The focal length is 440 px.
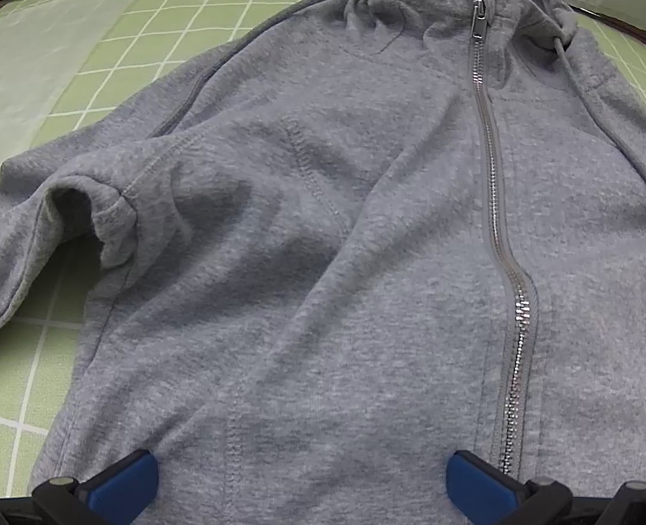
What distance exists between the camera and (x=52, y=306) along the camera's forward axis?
0.21 m

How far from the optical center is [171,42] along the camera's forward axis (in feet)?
1.17

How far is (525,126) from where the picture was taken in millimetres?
262

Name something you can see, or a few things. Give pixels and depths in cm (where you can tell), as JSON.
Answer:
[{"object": "grey zip-up hoodie", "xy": [361, 252]}, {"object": "white grid", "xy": [114, 42], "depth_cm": 36.7}]

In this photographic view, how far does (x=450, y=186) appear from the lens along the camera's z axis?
0.23 metres

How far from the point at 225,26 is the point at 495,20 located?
0.780ft

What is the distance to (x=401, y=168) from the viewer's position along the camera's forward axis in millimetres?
228

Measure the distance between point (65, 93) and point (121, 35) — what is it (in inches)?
3.85

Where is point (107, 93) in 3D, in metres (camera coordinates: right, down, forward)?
(-0.175, -0.150, 0.319)

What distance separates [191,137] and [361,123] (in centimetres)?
9.1

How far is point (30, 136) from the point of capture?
295mm

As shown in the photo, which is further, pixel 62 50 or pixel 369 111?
pixel 62 50

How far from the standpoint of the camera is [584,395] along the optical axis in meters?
0.17

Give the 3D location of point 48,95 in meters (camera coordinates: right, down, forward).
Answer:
(-0.242, -0.167, 0.326)

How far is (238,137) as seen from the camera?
21.0 cm

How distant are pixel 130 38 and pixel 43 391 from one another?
34.9cm
